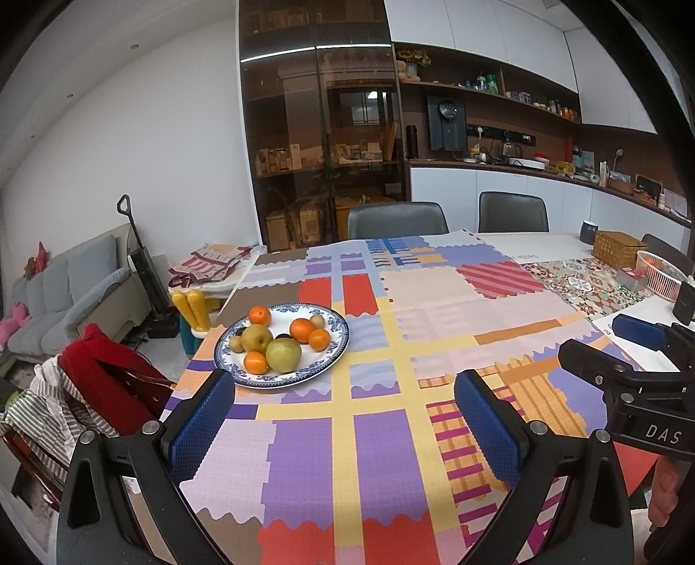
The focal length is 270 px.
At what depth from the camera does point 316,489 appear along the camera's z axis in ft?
0.682

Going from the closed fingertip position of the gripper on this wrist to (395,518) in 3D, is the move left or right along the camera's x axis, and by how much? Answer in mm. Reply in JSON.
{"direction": "right", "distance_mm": 46}

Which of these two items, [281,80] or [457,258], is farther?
[281,80]

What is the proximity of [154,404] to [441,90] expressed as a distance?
198.4cm

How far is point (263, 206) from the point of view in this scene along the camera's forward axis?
1.428 metres

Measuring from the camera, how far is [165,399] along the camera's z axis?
40.5cm

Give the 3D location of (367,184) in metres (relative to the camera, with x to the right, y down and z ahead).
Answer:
(0.139, -0.680, 1.537)

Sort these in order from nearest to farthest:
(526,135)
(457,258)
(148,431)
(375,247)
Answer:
1. (148,431)
2. (457,258)
3. (375,247)
4. (526,135)

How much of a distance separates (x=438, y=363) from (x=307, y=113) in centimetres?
143.0

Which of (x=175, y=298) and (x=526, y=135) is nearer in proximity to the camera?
(x=175, y=298)

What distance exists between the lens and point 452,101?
51.57 inches

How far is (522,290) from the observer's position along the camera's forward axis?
1.615 feet

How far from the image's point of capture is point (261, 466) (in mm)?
232

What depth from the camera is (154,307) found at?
1734 mm

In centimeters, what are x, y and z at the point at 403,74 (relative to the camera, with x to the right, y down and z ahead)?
(34.0, -128.5, 112.5)

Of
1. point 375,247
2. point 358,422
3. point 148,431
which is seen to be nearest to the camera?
point 148,431

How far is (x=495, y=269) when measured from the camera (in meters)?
0.598

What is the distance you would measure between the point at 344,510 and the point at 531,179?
70.78 inches

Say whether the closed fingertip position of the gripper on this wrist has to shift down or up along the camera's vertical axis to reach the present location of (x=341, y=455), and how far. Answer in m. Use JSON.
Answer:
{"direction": "down", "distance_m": 0.131}

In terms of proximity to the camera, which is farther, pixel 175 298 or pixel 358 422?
pixel 175 298

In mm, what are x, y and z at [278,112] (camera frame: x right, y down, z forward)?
(-380, -1057, 1243)

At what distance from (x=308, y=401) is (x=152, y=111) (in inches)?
86.76

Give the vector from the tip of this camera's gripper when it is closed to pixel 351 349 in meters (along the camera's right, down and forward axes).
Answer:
(0.011, 0.046, 0.265)

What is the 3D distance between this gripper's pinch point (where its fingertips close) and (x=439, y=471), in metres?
0.186

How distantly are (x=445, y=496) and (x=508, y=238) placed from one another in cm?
87.8

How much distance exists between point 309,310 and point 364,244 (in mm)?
413

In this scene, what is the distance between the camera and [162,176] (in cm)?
145.5
